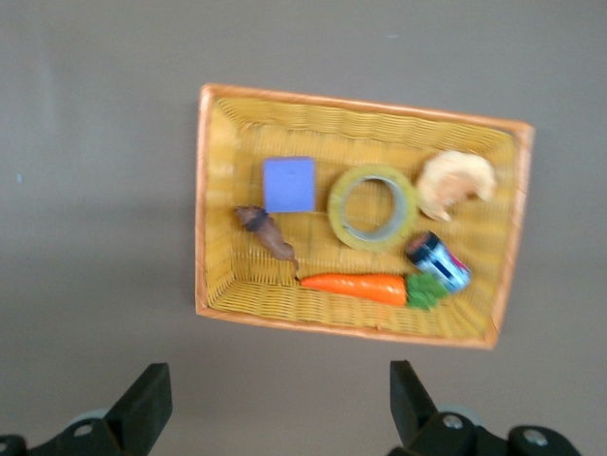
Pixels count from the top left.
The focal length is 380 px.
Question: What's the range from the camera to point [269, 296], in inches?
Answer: 20.0 inches

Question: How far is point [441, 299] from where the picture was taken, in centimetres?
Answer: 52.4 centimetres

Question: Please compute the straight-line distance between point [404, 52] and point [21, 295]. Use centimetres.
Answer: 62.7 centimetres

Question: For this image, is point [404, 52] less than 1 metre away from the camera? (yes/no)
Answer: yes

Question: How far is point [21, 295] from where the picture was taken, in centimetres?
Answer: 53.2 centimetres

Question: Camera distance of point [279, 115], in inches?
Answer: 18.3 inches

